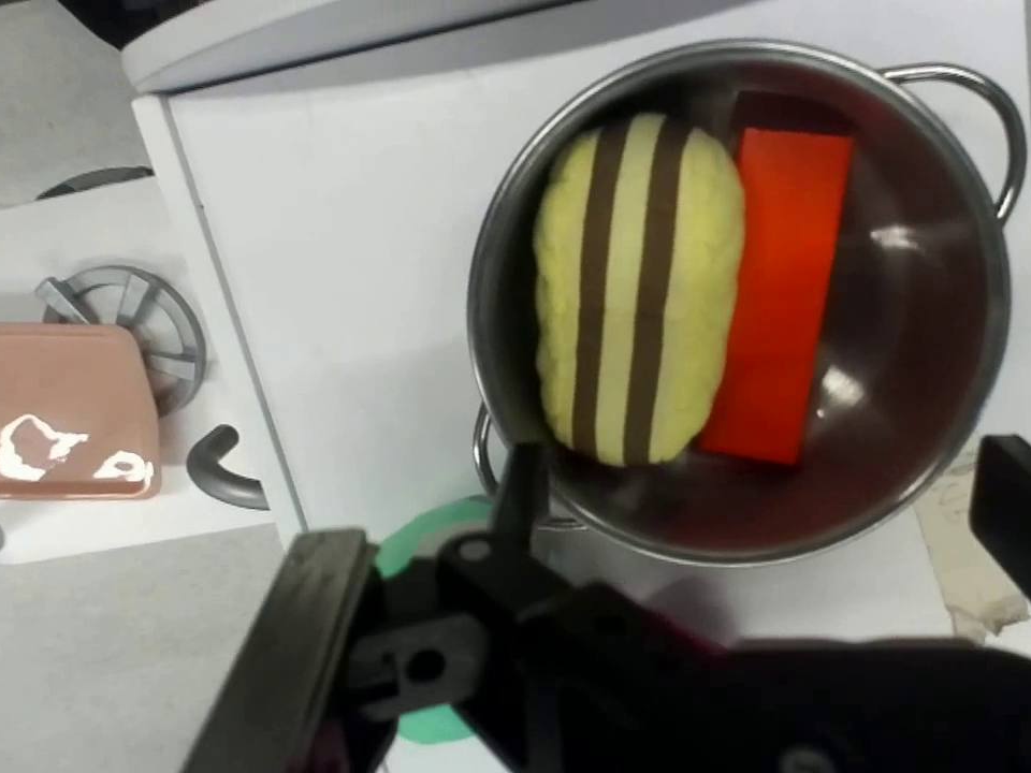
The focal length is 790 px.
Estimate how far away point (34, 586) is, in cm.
128.3
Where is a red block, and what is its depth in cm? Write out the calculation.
Location: (781, 300)
Endpoints: (748, 460), (798, 131)
Apparent span = √((798 − 748)² + (460 − 131)²) = 333 px
Actual span ≈ 9.0 cm
Distance from the camera = focal length × actual span ÷ apparent span = 790 × 9.0 ÷ 333 = 21.4 cm
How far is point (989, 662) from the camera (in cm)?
9.3
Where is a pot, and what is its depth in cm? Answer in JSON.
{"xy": [908, 300], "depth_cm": 21.8}
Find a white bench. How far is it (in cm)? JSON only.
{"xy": [344, 300], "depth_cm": 24.6}
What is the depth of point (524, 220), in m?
0.196
